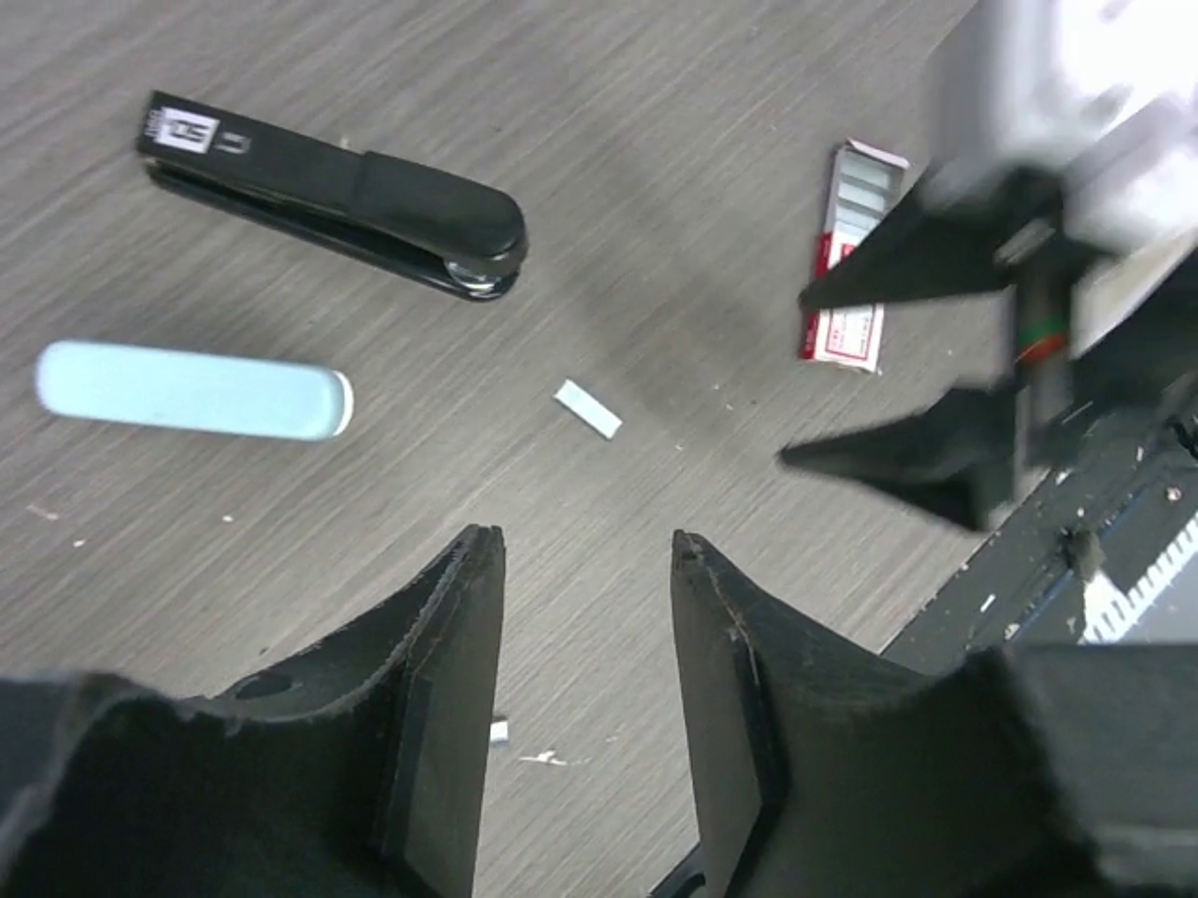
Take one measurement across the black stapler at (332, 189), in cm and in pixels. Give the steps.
True size: about 14.4 cm
Edge pixels: (143, 121), (523, 259)
Size in pixels = sqrt((523 - 143)^2 + (259 - 121)^2) = 404 px
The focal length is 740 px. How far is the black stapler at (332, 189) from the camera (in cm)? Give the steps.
Depth = focal length * true size / size in pixels = 740 * 14.4 / 404 = 26.4 cm
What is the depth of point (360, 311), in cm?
32.1
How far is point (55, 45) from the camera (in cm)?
28.0
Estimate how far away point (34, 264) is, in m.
0.283
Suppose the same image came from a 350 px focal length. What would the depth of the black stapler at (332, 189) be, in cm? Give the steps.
Depth = focal length * true size / size in pixels = 350 * 14.4 / 404 = 12.5 cm
